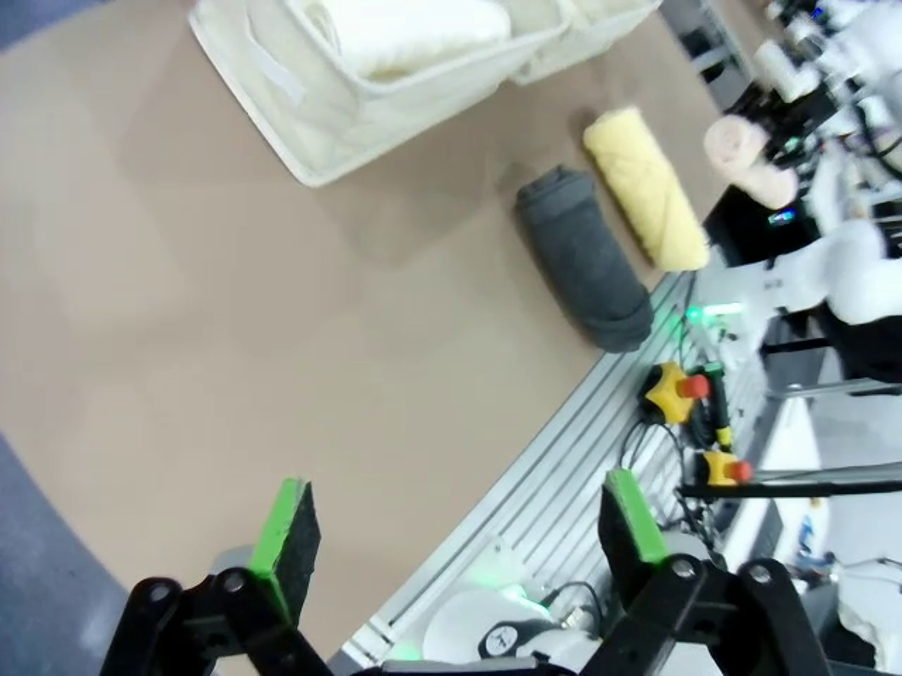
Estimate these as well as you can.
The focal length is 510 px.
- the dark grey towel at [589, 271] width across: 8 centimetres
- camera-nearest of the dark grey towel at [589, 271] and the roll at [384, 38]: the roll
